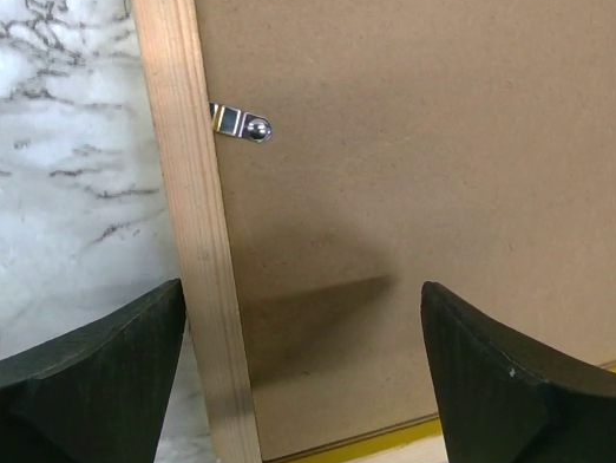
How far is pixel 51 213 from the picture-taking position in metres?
0.139

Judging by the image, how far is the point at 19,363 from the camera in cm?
8.4

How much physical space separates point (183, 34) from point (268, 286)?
82 mm

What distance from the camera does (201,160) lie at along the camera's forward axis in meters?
0.132

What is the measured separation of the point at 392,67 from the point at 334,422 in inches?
5.28

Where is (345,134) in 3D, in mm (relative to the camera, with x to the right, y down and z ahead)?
(12, -33, 155)

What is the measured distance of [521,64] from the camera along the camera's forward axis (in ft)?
0.543

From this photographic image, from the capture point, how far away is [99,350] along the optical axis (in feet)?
0.304

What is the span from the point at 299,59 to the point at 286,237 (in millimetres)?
58

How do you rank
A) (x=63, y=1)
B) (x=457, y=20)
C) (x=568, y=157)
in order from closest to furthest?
1. (x=63, y=1)
2. (x=457, y=20)
3. (x=568, y=157)

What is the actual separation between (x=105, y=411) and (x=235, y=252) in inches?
2.69

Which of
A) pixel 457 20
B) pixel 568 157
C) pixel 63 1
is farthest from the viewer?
pixel 568 157

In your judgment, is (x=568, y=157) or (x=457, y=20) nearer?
(x=457, y=20)

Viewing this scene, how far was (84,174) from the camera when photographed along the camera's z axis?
138 mm

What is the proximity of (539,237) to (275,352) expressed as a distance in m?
0.117

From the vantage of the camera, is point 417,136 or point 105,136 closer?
point 105,136

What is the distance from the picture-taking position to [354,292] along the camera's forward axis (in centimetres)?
17.0

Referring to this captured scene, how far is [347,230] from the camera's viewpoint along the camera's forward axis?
16.4 cm

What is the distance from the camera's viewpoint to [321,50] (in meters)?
0.146

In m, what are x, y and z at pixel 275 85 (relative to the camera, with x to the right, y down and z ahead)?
(-0.010, -0.046, 0.145)

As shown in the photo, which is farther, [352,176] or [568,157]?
[568,157]

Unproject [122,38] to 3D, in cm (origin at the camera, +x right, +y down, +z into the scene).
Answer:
(-5.2, -5.5, 13.2)

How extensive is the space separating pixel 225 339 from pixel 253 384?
0.099ft
